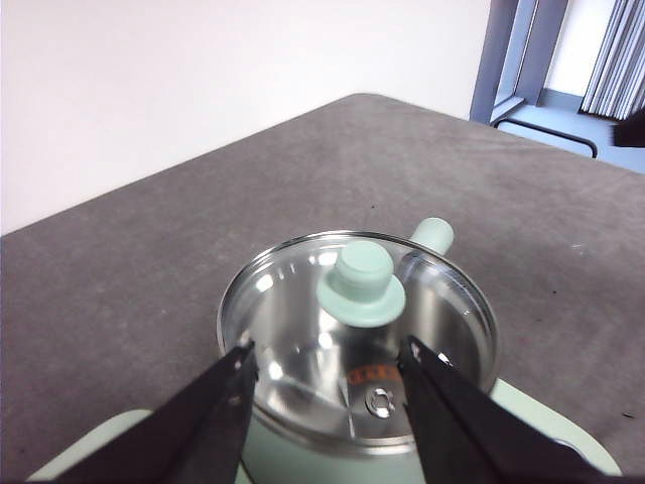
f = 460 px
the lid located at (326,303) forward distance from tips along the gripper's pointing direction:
117 mm
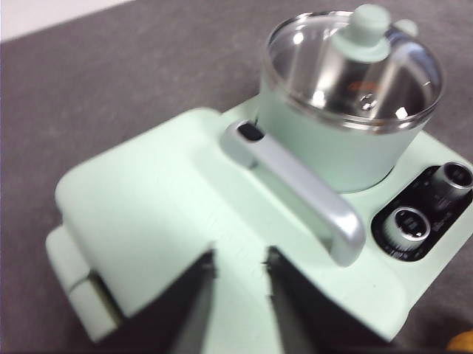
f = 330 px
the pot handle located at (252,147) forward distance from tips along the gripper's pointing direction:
146 mm
